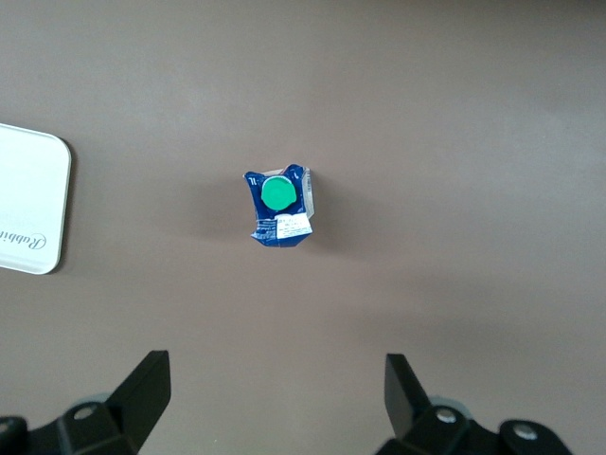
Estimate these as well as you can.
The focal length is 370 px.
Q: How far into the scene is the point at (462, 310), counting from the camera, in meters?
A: 0.573 meters
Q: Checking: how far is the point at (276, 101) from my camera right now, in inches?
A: 21.0 inches
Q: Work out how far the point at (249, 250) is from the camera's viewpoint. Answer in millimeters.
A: 568 millimeters
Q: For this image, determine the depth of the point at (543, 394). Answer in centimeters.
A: 59.0 centimeters
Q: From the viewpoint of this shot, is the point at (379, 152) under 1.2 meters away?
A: yep
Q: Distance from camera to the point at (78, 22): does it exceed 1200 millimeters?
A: nope
